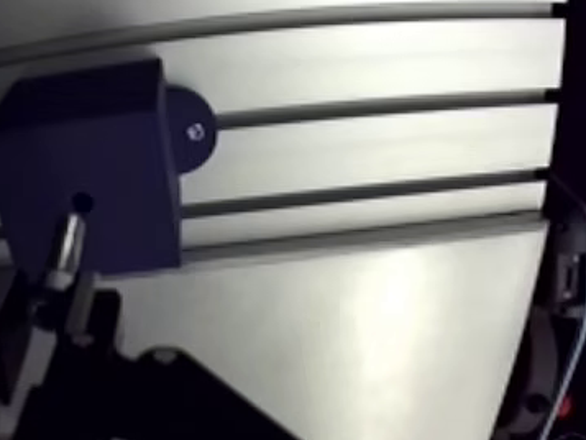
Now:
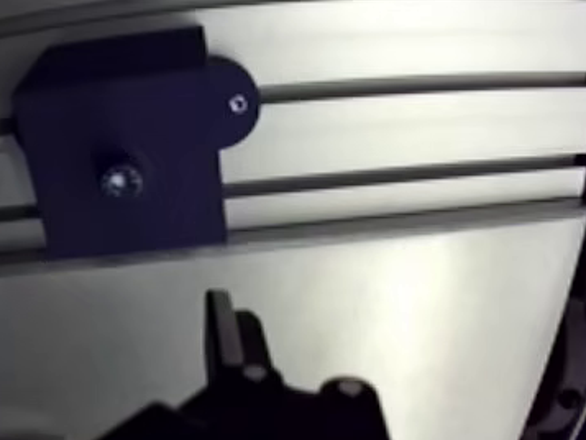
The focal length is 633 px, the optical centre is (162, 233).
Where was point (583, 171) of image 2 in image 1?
[543, 184]
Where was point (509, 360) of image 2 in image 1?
[473, 367]
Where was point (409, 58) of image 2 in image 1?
[363, 82]
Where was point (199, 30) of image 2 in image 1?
[157, 62]
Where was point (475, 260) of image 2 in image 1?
[433, 273]
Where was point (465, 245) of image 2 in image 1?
[422, 259]
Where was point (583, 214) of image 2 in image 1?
[542, 227]
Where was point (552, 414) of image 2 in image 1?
[519, 417]
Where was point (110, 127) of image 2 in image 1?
[68, 163]
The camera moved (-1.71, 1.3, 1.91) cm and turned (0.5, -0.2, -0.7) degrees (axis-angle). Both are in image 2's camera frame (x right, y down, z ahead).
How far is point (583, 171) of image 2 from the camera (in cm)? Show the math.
Same point in image 1: (543, 184)
Lens distortion: too large to triangulate
Depth ≈ 31.0 cm
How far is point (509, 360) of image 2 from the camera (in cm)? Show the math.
Same point in image 1: (473, 367)
Lens distortion: too large to triangulate
Depth ≈ 37.0 cm
